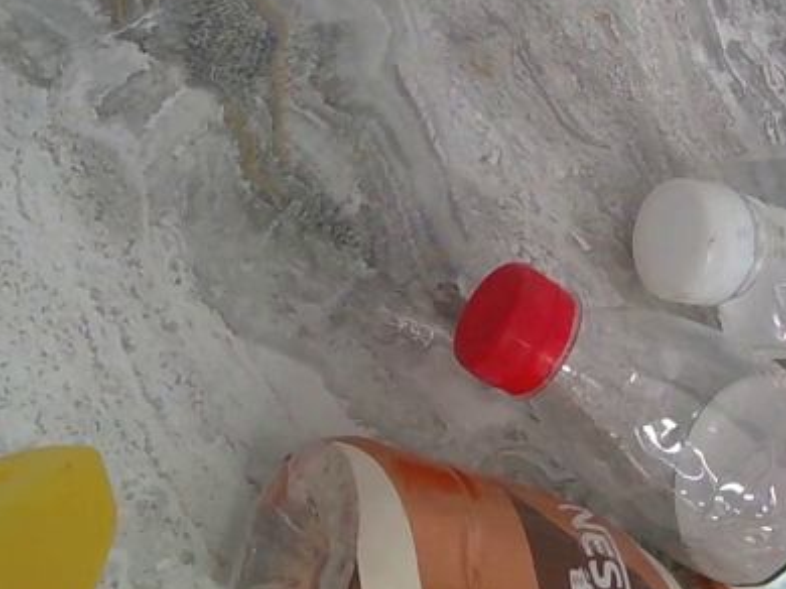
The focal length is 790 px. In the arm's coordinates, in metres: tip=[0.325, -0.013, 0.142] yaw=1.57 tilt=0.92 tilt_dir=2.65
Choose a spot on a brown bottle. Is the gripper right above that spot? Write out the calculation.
Brown bottle: at (389, 561)
Spot straight below the gripper: (265, 481)
Error right in the image ≈ 0.014 m
Error up in the image ≈ -0.014 m
Image right, in the arm's axes = (cos(yaw), sin(yaw)) = (cos(1.57), sin(1.57)) = (0.001, 1.000)
Image up, in the arm's axes = (-sin(yaw), cos(yaw)) = (-1.000, 0.001)
Move = error right * image right + error up * image up = 0.014 * (0.001, 1.000) + (-0.014) * (-1.000, 0.001) = (0.014, 0.014) m
New position = tip + move = (0.325, -0.013) + (0.014, 0.014) = (0.339, 0.001) m
Distance to move = sqrt(0.014^2 + 0.014^2) = 0.01980 m
Lined up (within 0.02 m)? 0.01980 < 0.02, so yes
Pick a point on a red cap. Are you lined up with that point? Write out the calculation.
Red cap: at (514, 333)
Spot straight below the gripper: (265, 481)
Error right in the image ≈ 0.053 m
Error up in the image ≈ 0.034 m
Image right, in the arm's axes = (cos(yaw), sin(yaw)) = (cos(1.57), sin(1.57)) = (0.001, 1.000)
Image up, in the arm's axes = (-sin(yaw), cos(yaw)) = (-1.000, 0.001)
Move = error right * image right + error up * image up = 0.053 * (0.001, 1.000) + 0.034 * (-1.000, 0.001) = (-0.034, 0.053) m
New position = tip + move = (0.325, -0.013) + (-0.034, 0.053) = (0.291, 0.040) m
Distance to move = sqrt((-0.034)^2 + 0.053^2) = 0.063 m
Lined up (within 0.02 m)? 0.063 >= 0.02, so no
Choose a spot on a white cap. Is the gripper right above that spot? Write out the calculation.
White cap: at (694, 228)
Spot straight below the gripper: (265, 481)
Error right in the image ≈ 0.121 m
Error up in the image ≈ 0.072 m
Image right, in the arm's axes = (cos(yaw), sin(yaw)) = (cos(1.57), sin(1.57)) = (0.001, 1.000)
Image up, in the arm's axes = (-sin(yaw), cos(yaw)) = (-1.000, 0.001)
Move = error right * image right + error up * image up = 0.121 * (0.001, 1.000) + 0.072 * (-1.000, 0.001) = (-0.072, 0.121) m
New position = tip + move = (0.325, -0.013) + (-0.072, 0.121) = (0.253, 0.108) m
Distance to move = sqrt((-0.072)^2 + 0.121^2) = 0.141 m
Lined up (within 0.02 m)? 0.141 >= 0.02, so no
